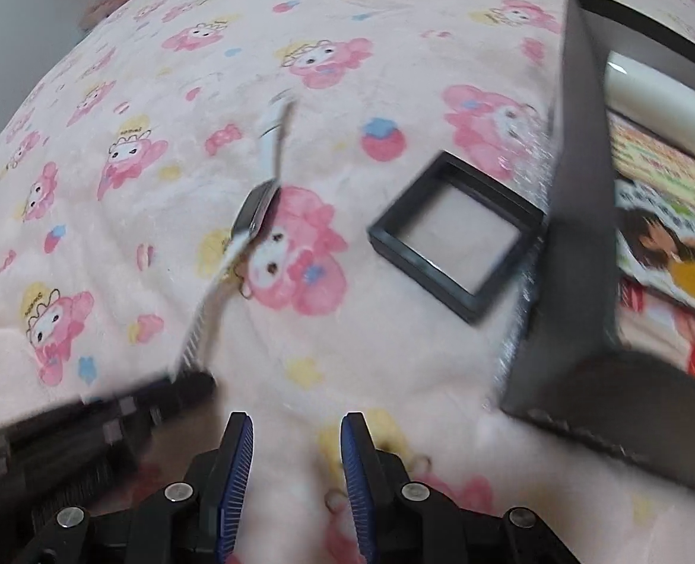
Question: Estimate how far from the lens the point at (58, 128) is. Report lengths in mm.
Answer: approximately 362 millimetres

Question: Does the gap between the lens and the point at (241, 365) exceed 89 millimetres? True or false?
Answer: true

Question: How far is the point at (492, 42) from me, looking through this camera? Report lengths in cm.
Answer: approximately 24.7 centimetres

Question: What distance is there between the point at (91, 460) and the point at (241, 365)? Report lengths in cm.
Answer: approximately 9.7 centimetres

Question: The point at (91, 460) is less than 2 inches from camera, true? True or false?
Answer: false

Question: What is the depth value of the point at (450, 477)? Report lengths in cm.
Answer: approximately 14.1 centimetres

